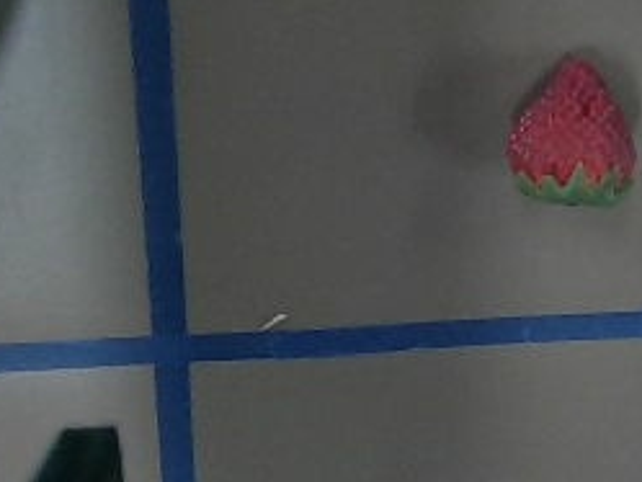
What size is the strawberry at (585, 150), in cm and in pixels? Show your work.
Actual span ≈ 3.2 cm
Edges: (527, 106), (629, 184)
Span in pixels = √((629 - 527)² + (184 - 106)²) = 128 px
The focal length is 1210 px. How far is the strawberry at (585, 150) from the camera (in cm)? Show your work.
Distance from the camera = focal length × actual span / span in pixels = 1210 × 3.2 / 128 = 30.2 cm
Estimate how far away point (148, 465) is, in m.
0.355
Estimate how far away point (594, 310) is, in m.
0.347
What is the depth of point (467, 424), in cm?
36.2
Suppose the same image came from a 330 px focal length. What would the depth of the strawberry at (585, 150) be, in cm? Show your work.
Distance from the camera = focal length × actual span / span in pixels = 330 × 3.2 / 128 = 8.2 cm
